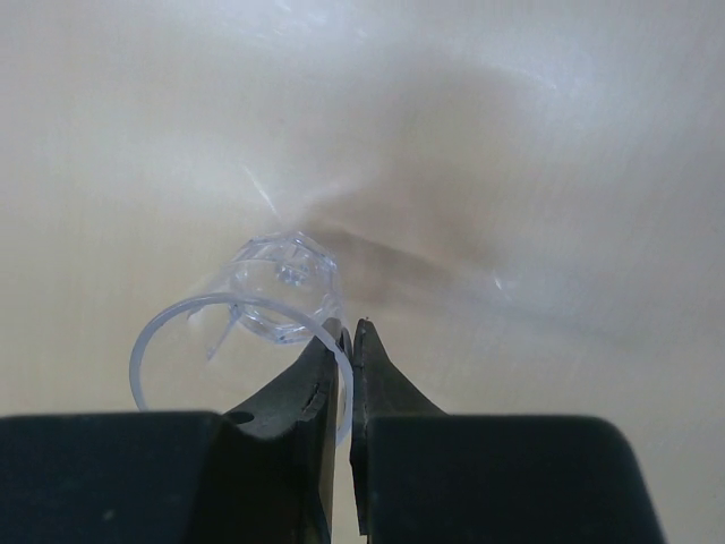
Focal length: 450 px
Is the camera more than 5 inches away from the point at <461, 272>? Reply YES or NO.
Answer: YES
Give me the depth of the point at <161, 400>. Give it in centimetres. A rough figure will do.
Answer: 27 centimetres
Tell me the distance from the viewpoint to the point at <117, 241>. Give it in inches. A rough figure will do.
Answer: 9 inches
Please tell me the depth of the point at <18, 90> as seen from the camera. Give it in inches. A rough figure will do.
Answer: 8 inches
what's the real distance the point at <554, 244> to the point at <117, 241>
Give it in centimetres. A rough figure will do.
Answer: 21 centimetres
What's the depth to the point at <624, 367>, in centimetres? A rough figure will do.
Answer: 20 centimetres
